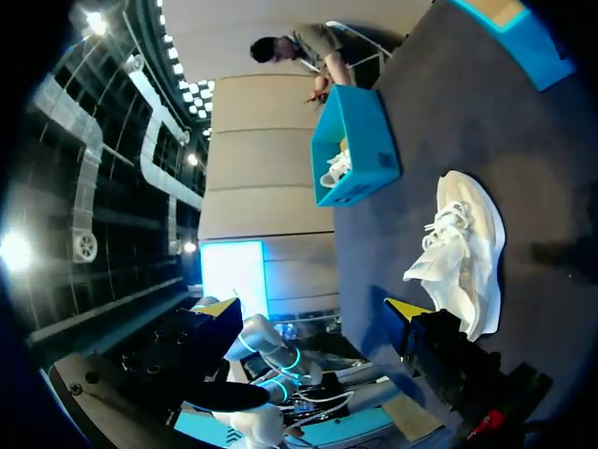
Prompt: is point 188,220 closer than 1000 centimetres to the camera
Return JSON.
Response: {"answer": true}

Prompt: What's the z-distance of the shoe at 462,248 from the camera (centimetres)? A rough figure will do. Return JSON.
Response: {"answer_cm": 20}

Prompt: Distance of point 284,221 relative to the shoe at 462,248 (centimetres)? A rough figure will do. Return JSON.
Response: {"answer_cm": 196}

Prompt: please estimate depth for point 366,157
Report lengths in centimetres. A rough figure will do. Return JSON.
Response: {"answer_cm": 44}

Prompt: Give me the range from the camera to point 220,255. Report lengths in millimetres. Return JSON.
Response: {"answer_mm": 1767}

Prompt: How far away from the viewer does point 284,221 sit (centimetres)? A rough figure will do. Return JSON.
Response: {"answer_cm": 210}

